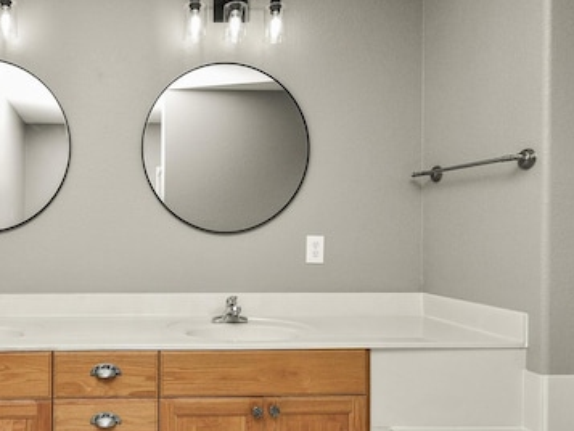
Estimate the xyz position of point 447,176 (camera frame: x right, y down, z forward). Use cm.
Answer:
(61, -15, 267)

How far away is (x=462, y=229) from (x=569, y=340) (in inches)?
24.2

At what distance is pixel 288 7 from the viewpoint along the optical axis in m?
2.84

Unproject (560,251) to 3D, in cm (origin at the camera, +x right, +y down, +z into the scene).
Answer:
(81, 11, 207)

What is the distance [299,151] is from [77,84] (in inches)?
36.8

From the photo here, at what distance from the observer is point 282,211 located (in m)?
2.80

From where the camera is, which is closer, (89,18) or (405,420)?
(405,420)

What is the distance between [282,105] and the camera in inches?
110

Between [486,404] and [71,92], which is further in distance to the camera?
[71,92]

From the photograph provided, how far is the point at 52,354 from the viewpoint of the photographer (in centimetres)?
202

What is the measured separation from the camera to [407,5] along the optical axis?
9.56 ft

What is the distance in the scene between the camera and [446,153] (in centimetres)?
269

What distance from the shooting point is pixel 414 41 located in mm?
2914

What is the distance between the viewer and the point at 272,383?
2127 millimetres

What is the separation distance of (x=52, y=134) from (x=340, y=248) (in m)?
1.25

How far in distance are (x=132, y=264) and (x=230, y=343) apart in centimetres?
73

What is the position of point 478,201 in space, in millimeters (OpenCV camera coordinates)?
(667, -44, 2440)

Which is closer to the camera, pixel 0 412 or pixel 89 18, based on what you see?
pixel 0 412

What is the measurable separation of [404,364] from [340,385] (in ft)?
0.71

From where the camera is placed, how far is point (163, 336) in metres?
2.18

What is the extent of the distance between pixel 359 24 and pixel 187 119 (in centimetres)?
81
